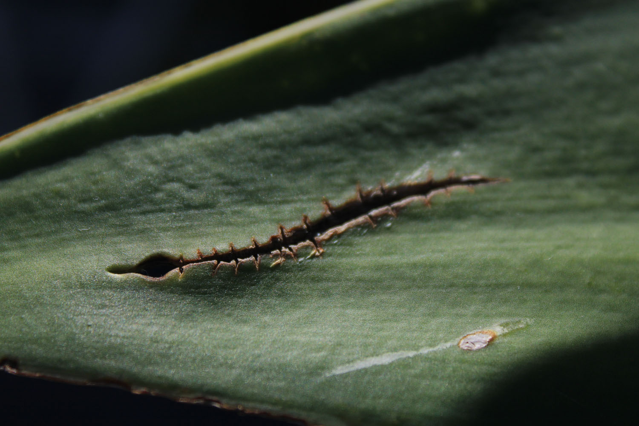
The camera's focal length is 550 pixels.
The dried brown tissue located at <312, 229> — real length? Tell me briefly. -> close to 5.5 centimetres
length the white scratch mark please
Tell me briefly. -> It comes to about 2.8 centimetres.
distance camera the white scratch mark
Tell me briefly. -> Roughly 7.1 centimetres.
